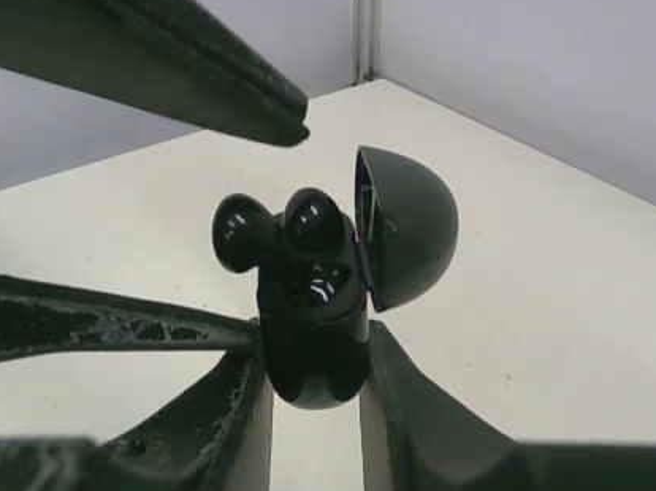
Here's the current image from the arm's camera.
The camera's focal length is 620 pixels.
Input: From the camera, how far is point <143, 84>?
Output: 0.104 m
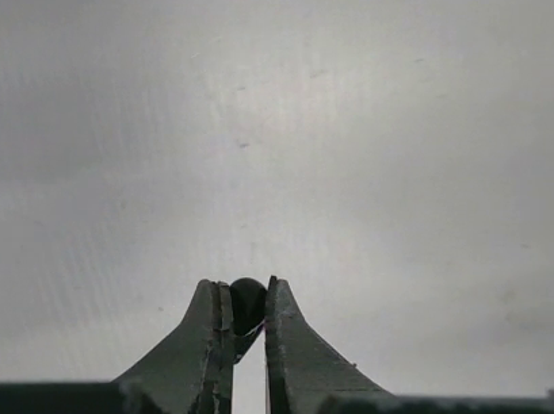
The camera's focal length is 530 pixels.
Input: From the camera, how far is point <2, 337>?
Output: 0.223 m
